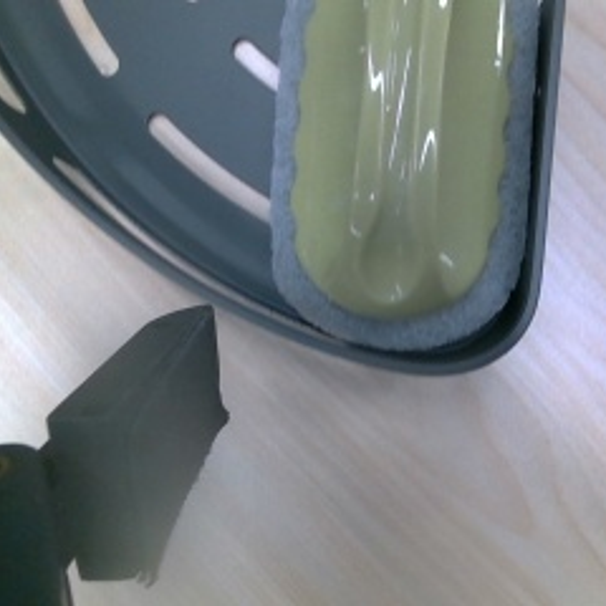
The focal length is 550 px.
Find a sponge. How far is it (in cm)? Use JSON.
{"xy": [402, 170], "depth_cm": 15.0}
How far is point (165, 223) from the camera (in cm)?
19.6
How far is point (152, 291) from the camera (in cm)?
20.0
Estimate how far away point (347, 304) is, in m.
0.159
